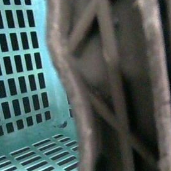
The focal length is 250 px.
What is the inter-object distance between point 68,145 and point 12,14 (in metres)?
0.169

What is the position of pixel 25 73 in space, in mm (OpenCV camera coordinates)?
(-73, -14, 324)

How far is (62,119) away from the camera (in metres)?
0.355

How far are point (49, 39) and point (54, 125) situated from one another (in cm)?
28.6

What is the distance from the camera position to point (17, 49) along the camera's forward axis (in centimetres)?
31.6

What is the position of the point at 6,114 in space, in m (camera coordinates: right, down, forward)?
(-0.094, 0.035, 0.311)

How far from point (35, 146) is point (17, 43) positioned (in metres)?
0.127

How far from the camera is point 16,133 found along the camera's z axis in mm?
318

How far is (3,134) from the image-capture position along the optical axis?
12.15 inches

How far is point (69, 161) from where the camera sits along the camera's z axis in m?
0.278

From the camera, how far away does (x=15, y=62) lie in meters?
0.315

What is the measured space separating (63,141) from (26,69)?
0.101 meters

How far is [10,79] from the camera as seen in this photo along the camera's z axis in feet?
1.028

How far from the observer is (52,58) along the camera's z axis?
7.3 cm

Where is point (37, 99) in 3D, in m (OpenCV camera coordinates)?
(-0.061, 0.018, 0.335)

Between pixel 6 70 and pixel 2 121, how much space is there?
60mm

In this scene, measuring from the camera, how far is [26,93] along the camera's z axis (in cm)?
32.5
